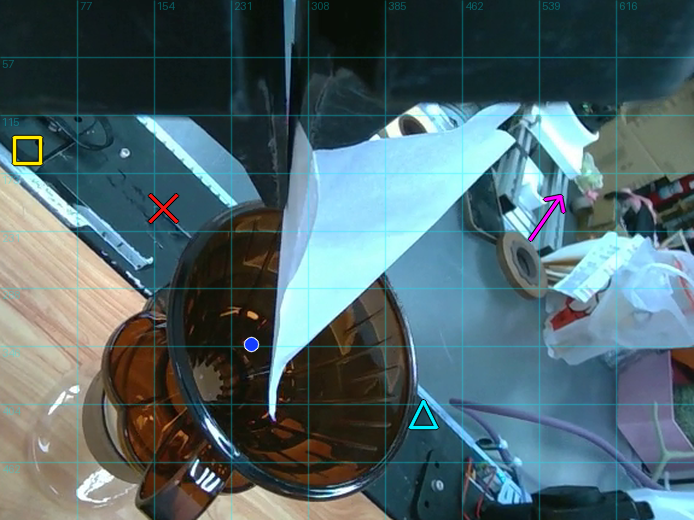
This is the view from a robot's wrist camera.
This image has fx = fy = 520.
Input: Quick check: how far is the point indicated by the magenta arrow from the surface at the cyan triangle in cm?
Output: 62.1
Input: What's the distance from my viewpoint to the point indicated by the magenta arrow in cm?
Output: 98.4
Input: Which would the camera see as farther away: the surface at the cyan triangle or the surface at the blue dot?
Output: surface at the cyan triangle
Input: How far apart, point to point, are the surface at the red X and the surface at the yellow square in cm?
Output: 10.6
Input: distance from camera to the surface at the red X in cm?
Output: 40.4
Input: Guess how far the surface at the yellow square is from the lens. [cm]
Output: 34.1
